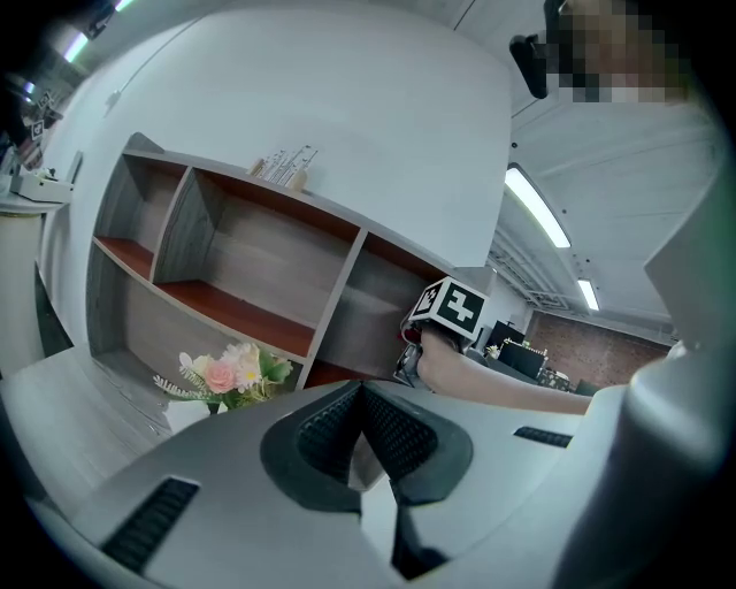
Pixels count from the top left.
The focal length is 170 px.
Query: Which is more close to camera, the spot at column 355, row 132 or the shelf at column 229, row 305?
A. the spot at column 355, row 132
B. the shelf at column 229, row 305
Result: B. the shelf at column 229, row 305
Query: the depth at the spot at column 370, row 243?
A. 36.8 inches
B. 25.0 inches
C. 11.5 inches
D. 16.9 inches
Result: C. 11.5 inches
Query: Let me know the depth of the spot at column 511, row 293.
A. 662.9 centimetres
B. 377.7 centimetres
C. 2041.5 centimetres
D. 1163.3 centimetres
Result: B. 377.7 centimetres
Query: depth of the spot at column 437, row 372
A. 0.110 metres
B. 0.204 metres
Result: B. 0.204 metres
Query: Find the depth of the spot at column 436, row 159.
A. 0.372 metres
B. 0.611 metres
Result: A. 0.372 metres
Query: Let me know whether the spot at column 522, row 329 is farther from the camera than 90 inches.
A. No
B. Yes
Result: B. Yes
